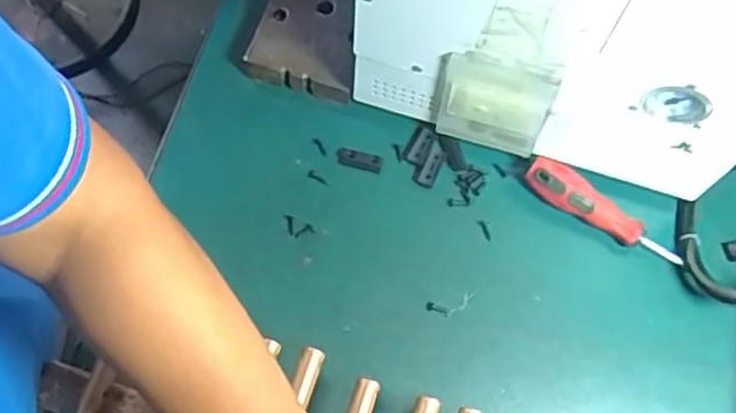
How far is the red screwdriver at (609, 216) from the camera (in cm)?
58.3
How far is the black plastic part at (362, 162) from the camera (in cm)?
62.0
